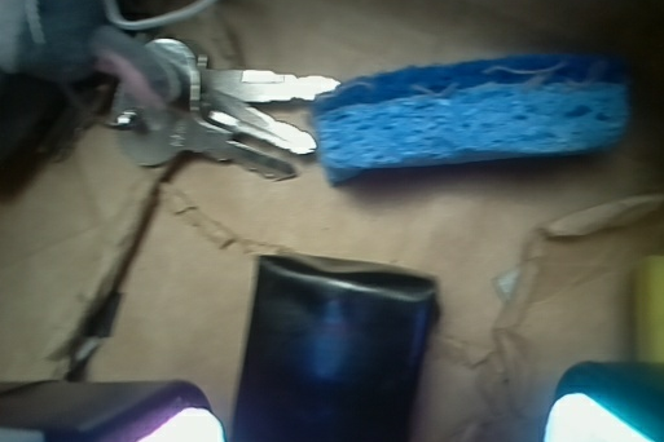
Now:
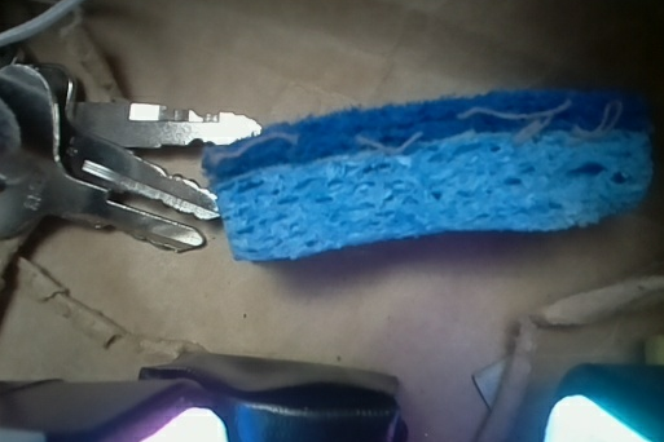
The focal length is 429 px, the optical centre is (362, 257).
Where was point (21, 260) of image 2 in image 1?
[163, 184]
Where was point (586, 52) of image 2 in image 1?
[592, 28]
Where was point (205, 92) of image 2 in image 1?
[299, 62]
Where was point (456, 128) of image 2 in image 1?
[481, 80]
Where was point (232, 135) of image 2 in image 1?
[319, 93]
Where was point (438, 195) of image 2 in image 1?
[466, 126]
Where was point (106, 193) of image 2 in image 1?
[228, 134]
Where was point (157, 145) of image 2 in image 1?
[266, 100]
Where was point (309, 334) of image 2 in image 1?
[372, 241]
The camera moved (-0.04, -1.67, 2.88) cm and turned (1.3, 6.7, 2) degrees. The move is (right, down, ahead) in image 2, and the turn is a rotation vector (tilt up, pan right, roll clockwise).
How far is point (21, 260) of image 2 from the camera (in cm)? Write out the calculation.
Same point in image 1: (163, 184)
Lens distortion: too large to triangulate
Estimated depth: about 8.2 cm
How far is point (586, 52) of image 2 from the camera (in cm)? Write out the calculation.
Same point in image 1: (592, 28)
Lens distortion: too large to triangulate
Estimated depth: about 7.8 cm
